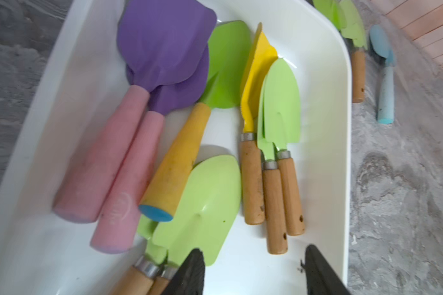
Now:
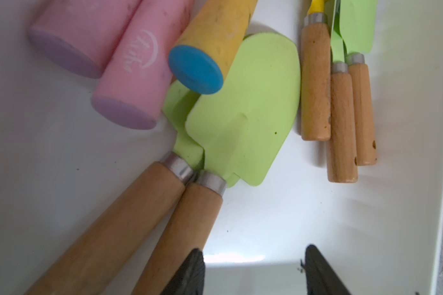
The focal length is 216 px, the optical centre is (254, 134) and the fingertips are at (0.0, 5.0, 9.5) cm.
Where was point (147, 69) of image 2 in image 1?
[125, 219]
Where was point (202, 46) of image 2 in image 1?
[157, 203]
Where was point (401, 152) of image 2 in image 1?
[324, 218]
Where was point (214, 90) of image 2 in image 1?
[167, 220]
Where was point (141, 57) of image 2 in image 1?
[120, 212]
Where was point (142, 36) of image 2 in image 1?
[121, 197]
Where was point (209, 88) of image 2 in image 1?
[164, 220]
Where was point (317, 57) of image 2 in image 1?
[249, 164]
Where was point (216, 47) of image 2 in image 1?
[166, 200]
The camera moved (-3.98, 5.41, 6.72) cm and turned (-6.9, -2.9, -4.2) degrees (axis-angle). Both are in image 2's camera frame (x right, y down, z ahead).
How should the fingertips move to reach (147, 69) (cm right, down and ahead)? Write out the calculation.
Same point in image 1: (125, 219)
Lens distortion: small, but non-square pixels can throw off triangulation
Depth by eye ≈ 8.8 cm
Right of the camera = (x - centre x) · depth / focal length = (147 - 254) · 8.8 / 216 = -4.4 cm
Down from the camera = (y - centre y) · depth / focal length = (69 - 134) · 8.8 / 216 = -2.6 cm
Offset = (right, down, depth) - fingertips = (-4.4, -2.6, 8.8) - (0.0, 5.0, 9.5) = (-4.4, -7.6, -0.7) cm
Between the fingers? no
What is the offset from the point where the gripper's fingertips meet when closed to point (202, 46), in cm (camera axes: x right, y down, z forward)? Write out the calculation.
Same point in image 1: (157, 203)
Lens distortion: small, but non-square pixels can throw off triangulation
Depth by eye ≈ 8.5 cm
Right of the camera ≈ -2.1 cm
Down from the camera ≈ -3.3 cm
Offset = (right, down, depth) - fingertips = (-2.1, -3.3, 8.5) - (0.0, 5.0, 9.5) = (-2.1, -8.3, -1.0) cm
Between the fingers? no
